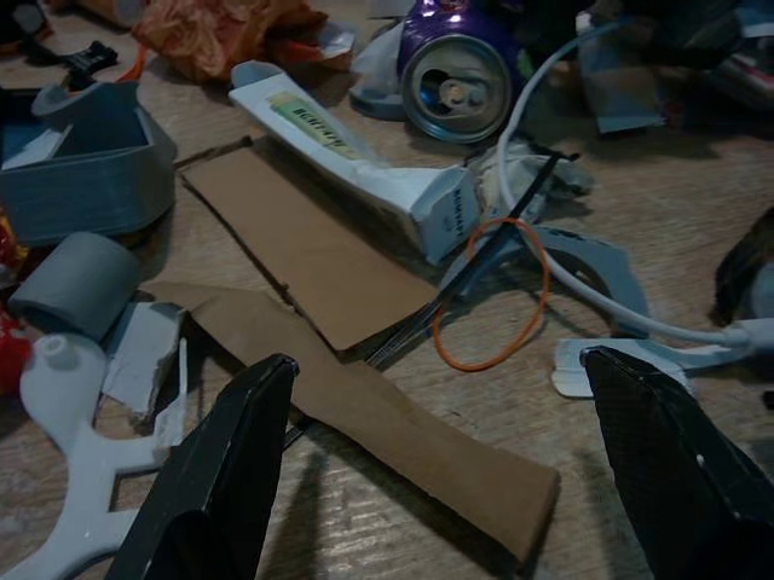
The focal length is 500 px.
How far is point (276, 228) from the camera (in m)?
0.196
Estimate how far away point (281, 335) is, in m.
0.155
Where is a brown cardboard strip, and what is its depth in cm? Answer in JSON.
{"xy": [496, 488], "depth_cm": 11.8}
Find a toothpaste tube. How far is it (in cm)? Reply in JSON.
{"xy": [431, 202], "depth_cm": 16.6}
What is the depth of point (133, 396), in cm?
14.5
